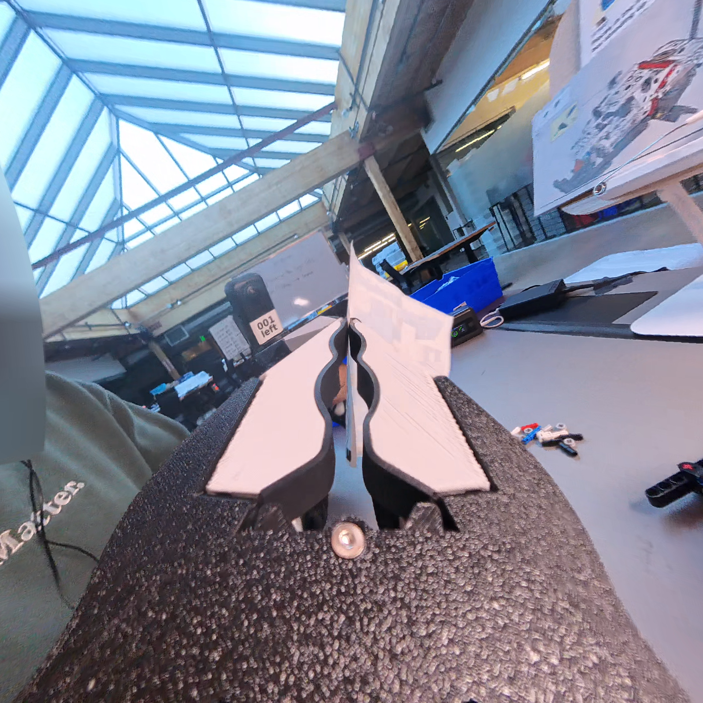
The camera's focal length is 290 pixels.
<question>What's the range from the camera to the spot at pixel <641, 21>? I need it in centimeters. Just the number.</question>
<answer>26.2</answer>
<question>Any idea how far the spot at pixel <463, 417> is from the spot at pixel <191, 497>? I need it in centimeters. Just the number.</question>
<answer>6.9</answer>
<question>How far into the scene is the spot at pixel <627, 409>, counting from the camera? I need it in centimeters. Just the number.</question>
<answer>25.2</answer>
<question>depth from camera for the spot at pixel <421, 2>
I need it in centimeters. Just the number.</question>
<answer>354.2</answer>
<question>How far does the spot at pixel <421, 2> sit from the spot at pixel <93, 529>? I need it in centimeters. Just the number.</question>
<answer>555.6</answer>
